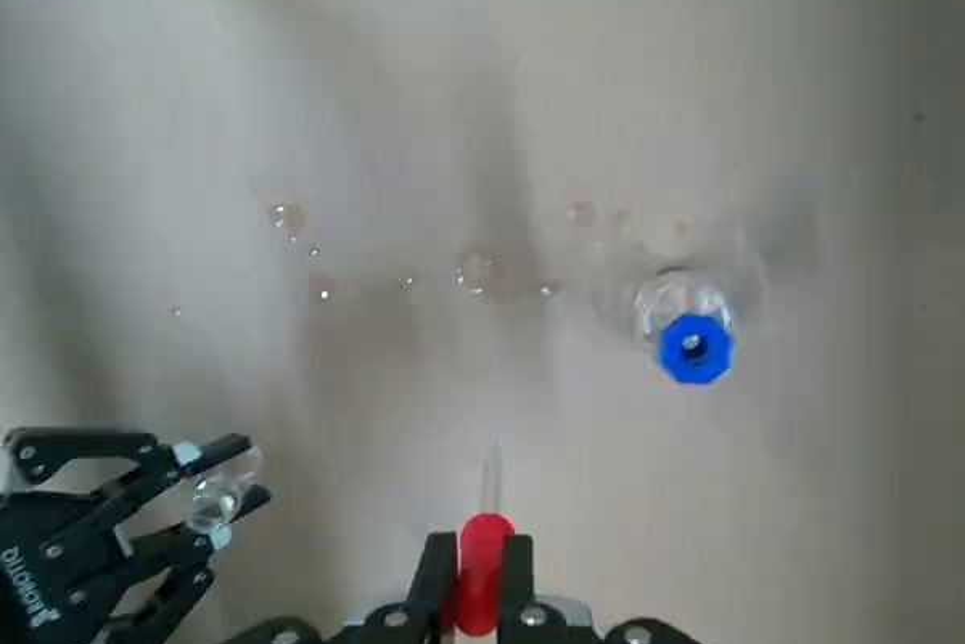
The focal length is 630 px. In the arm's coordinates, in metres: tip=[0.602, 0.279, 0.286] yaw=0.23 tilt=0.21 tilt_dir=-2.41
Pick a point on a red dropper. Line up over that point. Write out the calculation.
Red dropper: at (481, 556)
Going straight down, the gripper lands at: (581, 337)
Gap right in the picture ≈ 0.001 m
Gap up in the picture ≈ 0.006 m, after correcting for the viewing angle (in raw pixels, the point is below the landing spot)
Picture right, in the arm's axes = (cos(yaw), sin(yaw)) = (cos(0.23), sin(0.23)) = (0.974, 0.228)
Picture up, in the arm's axes = (-sin(yaw), cos(yaw)) = (-0.228, 0.974)
Move = gap right × picture right + gap up × picture up = 0.001 × (0.974, 0.228) + 0.006 × (-0.228, 0.974) = (0.000, 0.006) m
Target = tip + move = (0.602, 0.279) + (0.000, 0.006) = (0.602, 0.285) m
Length of the move = √(0.000² + 0.006²) = 0.006 m
Lined up before the move (within 0.02 m)? 0.006 < 0.02, so yes
